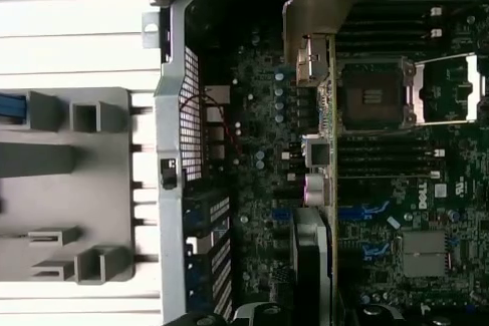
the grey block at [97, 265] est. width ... 5 centimeters.
